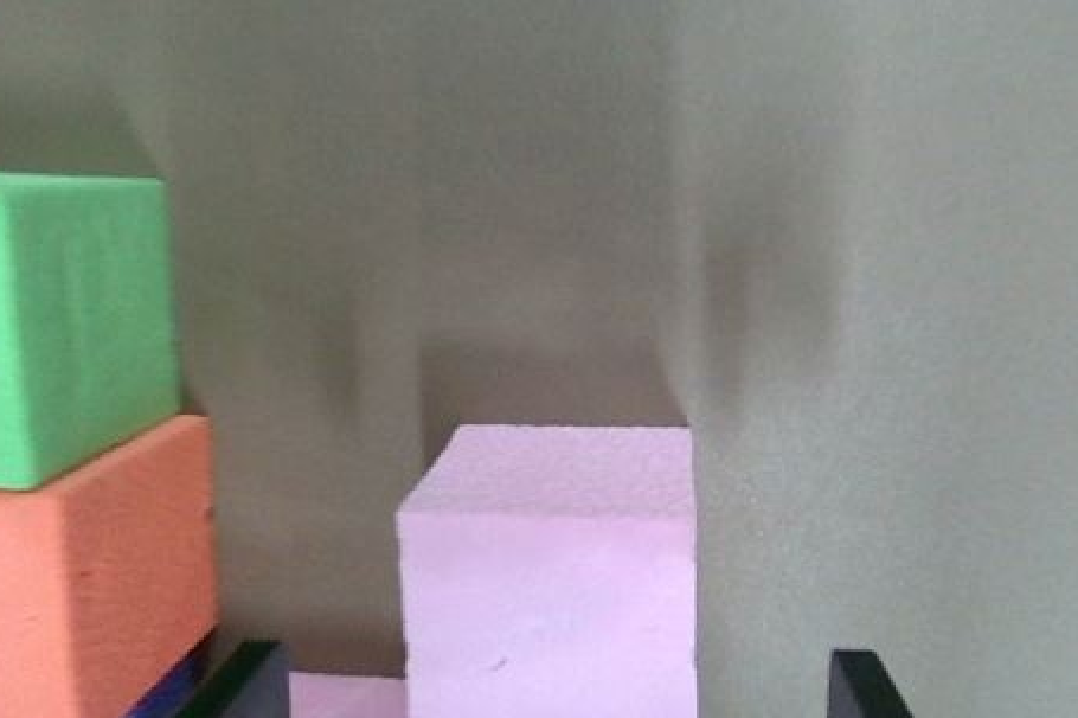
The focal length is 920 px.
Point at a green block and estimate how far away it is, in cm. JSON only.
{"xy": [13, 313], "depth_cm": 17.4}
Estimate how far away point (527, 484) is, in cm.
17.7
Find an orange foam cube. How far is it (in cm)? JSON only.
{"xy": [20, 617], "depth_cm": 18.6}
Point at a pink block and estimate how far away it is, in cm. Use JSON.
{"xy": [546, 534], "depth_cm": 15.9}
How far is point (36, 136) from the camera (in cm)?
22.4
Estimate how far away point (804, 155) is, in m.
0.216
